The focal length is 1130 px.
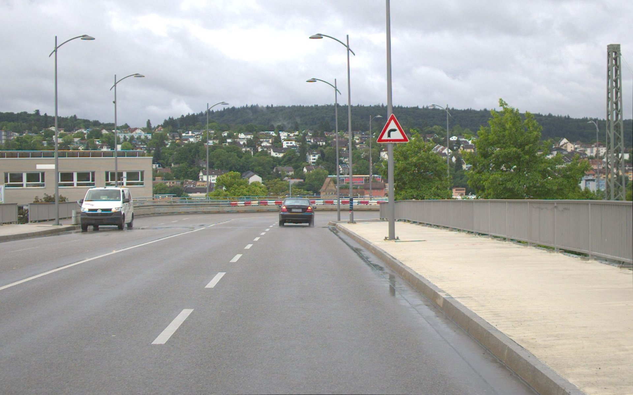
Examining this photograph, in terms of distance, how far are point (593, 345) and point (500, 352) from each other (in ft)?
2.96

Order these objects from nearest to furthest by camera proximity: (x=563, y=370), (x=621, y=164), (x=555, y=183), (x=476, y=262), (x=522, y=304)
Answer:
(x=563, y=370) < (x=522, y=304) < (x=476, y=262) < (x=621, y=164) < (x=555, y=183)

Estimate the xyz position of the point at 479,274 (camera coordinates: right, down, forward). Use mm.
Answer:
(2445, 1188, 16707)

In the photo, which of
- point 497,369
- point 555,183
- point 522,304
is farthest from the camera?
point 555,183

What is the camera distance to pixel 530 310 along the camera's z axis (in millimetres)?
11969

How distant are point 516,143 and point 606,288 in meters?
40.0

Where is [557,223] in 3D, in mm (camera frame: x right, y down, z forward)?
(4668, 571, 21731)

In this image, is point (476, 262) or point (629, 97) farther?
point (629, 97)

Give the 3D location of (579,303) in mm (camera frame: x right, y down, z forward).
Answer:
(2918, 1207, 12430)

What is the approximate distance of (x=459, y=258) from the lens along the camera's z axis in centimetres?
2023

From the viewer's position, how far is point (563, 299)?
12893 millimetres

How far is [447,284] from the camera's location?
15.2 metres

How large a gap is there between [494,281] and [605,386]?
7751mm

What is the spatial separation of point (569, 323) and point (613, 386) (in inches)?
133

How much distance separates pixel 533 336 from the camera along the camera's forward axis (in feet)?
32.5

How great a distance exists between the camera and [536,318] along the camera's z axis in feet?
36.9

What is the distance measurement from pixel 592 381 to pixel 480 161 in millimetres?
47802

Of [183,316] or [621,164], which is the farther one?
[621,164]

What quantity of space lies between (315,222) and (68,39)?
46.9 feet

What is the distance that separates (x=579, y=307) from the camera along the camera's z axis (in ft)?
39.4

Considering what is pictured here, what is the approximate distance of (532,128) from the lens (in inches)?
2104

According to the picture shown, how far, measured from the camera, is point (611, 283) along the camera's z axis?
14.5 metres
